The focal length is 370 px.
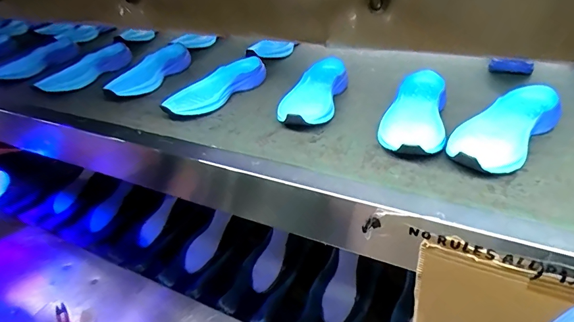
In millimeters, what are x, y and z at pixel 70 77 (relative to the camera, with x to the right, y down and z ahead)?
(-565, -217, 976)

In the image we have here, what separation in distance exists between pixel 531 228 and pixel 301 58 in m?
0.67

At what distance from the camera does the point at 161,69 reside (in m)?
0.86

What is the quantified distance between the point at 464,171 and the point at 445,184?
3.4cm

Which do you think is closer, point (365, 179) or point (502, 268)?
point (502, 268)

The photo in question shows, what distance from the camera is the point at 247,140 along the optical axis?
619mm

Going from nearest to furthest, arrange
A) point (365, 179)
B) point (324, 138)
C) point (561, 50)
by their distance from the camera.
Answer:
point (561, 50), point (365, 179), point (324, 138)

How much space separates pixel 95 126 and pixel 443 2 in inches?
28.03

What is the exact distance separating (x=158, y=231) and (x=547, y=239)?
3.258ft

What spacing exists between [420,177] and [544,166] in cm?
16.1

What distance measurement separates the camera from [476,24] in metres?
0.21

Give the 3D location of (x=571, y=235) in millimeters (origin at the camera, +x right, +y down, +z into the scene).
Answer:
(298, 79, 394)

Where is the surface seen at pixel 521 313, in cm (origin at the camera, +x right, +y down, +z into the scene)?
(25.3, 16.5, 40.3)

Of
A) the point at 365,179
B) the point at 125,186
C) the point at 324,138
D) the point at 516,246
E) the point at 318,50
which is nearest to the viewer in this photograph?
the point at 516,246

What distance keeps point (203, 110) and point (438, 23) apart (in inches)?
21.72

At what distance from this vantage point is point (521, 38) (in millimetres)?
206

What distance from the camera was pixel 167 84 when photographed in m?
0.88

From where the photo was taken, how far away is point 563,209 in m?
0.43

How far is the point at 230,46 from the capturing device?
107.4 centimetres

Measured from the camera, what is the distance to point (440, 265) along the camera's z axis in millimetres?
436

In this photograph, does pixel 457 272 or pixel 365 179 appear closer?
pixel 457 272

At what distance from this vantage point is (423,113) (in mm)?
588

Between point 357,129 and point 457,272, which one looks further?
point 357,129
